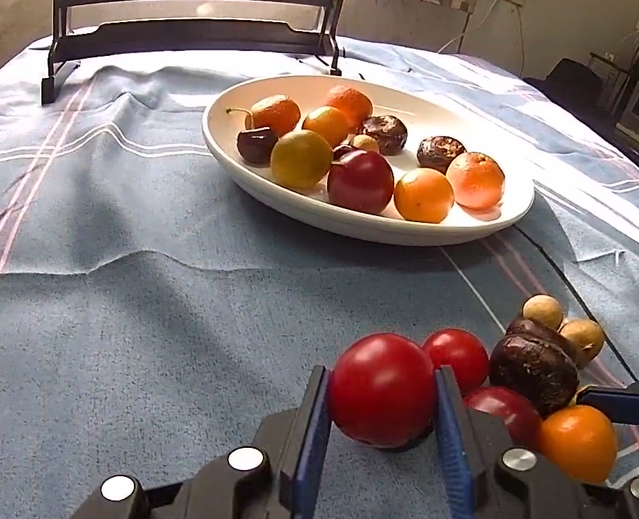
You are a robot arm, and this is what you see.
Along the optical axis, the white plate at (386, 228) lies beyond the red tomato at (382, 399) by 12 centimetres.
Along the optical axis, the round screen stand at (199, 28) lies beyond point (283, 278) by 23 centimetres.
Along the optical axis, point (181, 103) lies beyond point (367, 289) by 17 centimetres.
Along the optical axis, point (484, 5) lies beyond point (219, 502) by 109 centimetres.
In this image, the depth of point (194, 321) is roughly 18 centimetres.
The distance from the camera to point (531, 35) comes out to 125 centimetres.
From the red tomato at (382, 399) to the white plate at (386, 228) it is 13 centimetres.
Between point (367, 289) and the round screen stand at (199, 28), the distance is 42 centimetres.
